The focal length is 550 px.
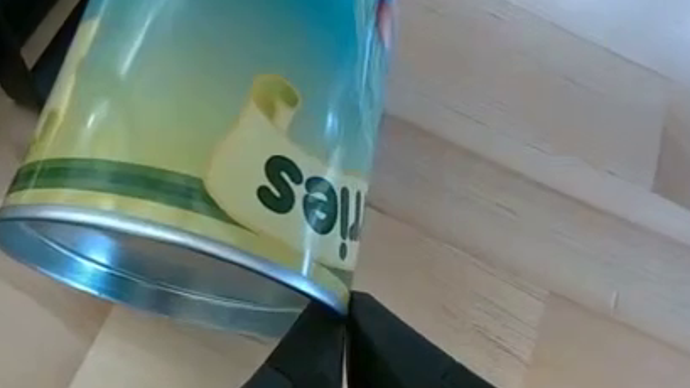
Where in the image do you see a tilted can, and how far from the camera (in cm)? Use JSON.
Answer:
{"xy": [231, 100], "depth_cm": 9.1}

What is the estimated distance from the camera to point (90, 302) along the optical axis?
0.422 ft

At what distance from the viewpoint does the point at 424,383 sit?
0.225 feet

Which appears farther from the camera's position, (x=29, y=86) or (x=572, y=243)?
(x=572, y=243)

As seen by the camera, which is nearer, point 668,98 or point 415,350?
point 415,350

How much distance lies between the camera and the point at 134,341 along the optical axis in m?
0.128

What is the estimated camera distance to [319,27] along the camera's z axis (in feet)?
0.338

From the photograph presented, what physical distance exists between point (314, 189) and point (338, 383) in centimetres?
3.8

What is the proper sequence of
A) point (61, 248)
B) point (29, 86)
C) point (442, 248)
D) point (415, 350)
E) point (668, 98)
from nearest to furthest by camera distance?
point (415, 350) → point (61, 248) → point (29, 86) → point (442, 248) → point (668, 98)

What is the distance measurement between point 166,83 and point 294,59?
0.077ft

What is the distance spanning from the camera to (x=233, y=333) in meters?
0.129

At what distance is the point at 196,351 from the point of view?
0.430 feet

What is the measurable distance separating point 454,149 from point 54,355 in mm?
125

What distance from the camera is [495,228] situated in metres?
0.165

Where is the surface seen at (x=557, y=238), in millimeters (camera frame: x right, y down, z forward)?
(63, 14, 169)

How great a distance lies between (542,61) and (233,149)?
0.455 feet

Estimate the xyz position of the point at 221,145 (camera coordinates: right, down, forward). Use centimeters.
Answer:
(-2.0, -0.8, 8.9)

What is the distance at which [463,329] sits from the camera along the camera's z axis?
5.95 inches
